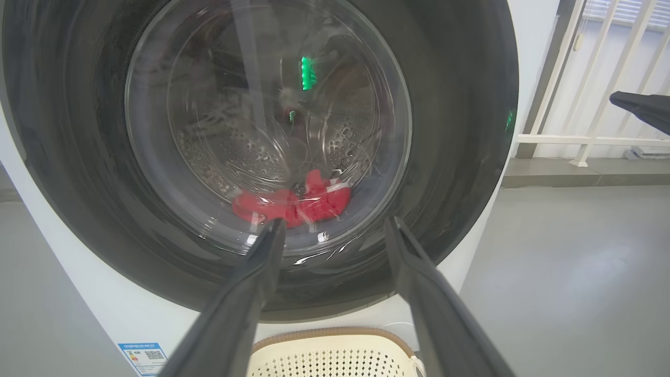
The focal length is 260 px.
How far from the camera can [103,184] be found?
0.823ft

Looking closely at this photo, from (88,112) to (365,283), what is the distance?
34.7 cm

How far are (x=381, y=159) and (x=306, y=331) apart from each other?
30.8 centimetres

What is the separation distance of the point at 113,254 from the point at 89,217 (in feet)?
0.157

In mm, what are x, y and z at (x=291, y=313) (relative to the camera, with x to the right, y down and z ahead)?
(-58, 177, 344)

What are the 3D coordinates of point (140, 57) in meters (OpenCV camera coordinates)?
(-0.180, -0.115, 0.228)

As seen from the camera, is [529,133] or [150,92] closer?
[150,92]

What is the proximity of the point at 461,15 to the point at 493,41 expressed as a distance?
3.4cm

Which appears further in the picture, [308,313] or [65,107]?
[308,313]

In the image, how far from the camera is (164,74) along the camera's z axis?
252 mm

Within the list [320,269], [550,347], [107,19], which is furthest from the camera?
[550,347]

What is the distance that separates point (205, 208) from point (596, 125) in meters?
1.811

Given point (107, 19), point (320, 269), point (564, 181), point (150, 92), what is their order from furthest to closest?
point (564, 181) > point (320, 269) > point (150, 92) > point (107, 19)

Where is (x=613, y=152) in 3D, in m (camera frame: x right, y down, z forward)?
(1.582, -0.170, 1.367)

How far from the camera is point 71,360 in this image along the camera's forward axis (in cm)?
46.9

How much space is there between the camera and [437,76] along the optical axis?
231 mm

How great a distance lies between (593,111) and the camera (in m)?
1.249

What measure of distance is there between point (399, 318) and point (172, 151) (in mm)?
430

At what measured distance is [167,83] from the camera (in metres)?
0.263

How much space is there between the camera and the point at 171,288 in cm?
30.0

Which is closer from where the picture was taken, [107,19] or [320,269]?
[107,19]

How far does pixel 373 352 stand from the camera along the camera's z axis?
1.412ft

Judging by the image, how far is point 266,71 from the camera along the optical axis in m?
0.281
